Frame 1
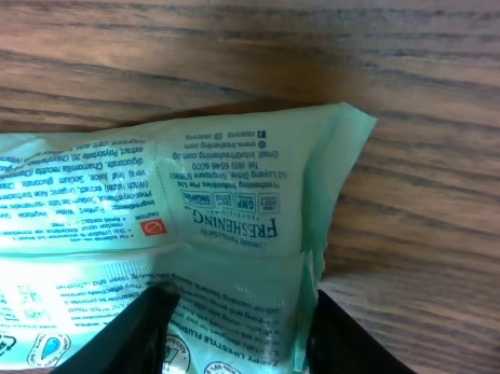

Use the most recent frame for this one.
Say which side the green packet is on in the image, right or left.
Left.

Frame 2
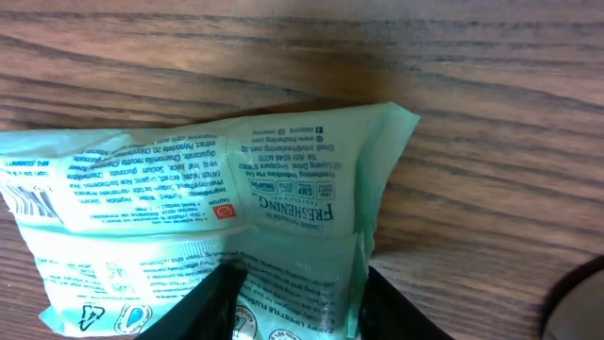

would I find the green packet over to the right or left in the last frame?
Left.

